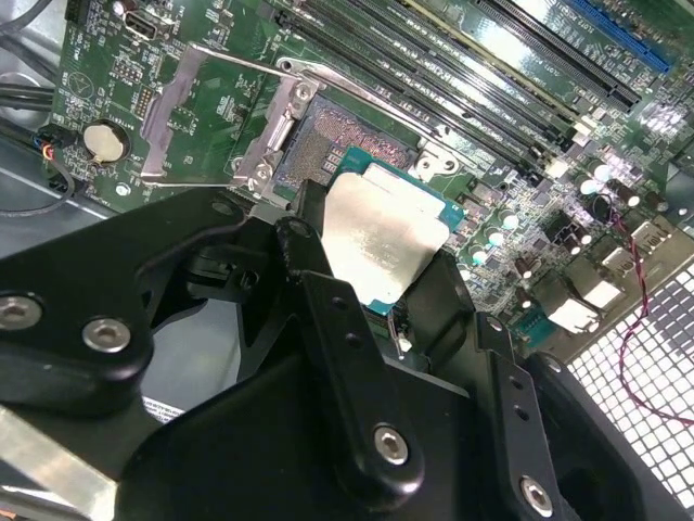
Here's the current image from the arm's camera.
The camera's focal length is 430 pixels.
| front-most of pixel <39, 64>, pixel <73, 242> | pixel <73, 242> |
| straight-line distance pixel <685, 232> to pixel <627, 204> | 29 millimetres |
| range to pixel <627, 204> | 220 millimetres |
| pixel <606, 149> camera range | 215 millimetres |
